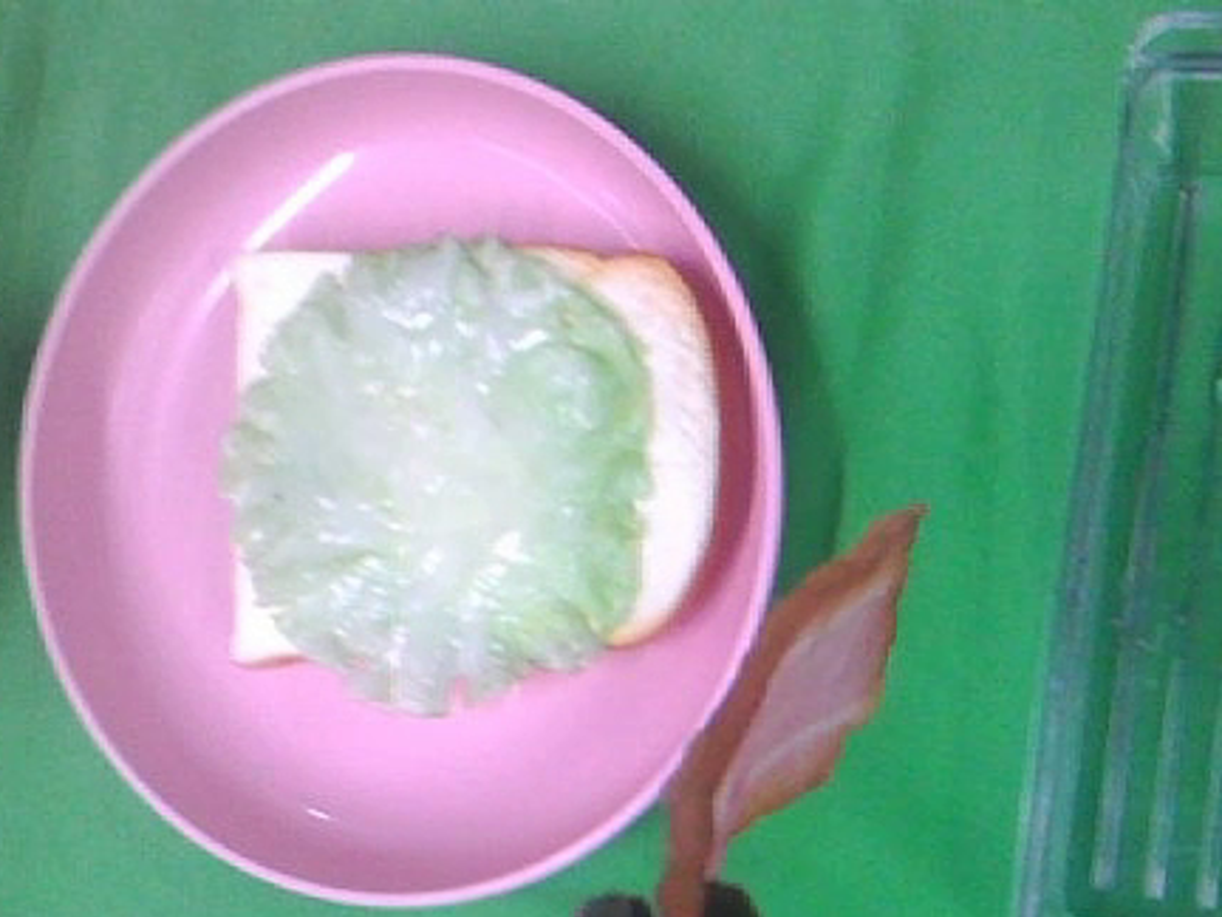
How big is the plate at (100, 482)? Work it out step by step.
Physical size ≈ 20.7 cm
Edges: (403, 58), (403, 904)
Size in the image = 904 − 58 = 846 px
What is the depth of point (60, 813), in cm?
41.2
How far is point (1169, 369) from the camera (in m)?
0.324
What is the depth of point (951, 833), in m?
0.336
